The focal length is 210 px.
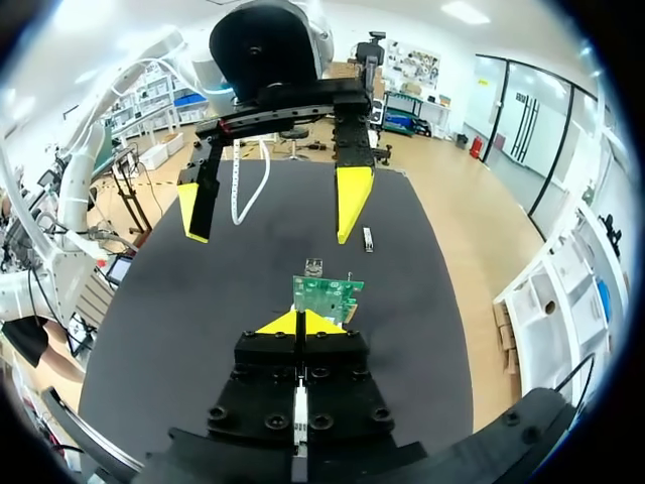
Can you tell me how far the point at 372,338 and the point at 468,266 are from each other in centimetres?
150.1

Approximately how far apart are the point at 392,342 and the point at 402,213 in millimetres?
322

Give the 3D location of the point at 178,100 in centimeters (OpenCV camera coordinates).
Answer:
(-276.4, -287.5, 322.2)

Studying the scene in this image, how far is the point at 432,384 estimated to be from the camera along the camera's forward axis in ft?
0.720

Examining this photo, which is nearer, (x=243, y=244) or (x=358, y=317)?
(x=358, y=317)

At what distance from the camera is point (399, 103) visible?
3167mm

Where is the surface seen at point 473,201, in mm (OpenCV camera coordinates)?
(1894, -395, 1902)

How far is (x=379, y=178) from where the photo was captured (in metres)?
0.599

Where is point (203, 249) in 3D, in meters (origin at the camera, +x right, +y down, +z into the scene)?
(-0.213, 0.029, 0.393)

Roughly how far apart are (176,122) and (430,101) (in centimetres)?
519.6

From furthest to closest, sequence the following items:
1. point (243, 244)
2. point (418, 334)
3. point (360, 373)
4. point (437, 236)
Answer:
point (437, 236), point (243, 244), point (418, 334), point (360, 373)

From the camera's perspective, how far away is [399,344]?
274 millimetres

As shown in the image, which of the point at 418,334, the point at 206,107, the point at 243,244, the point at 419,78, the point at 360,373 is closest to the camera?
the point at 360,373

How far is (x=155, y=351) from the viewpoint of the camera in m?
0.238

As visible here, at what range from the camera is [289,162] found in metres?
0.649

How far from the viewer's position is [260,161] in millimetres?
654

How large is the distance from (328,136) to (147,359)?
312.7cm

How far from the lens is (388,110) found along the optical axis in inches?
124.18

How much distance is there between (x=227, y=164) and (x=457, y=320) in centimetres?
74.8

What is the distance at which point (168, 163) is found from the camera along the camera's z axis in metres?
2.351

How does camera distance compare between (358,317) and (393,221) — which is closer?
(358,317)

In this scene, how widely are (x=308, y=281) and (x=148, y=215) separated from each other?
211.4 cm

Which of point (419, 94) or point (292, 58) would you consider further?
point (419, 94)
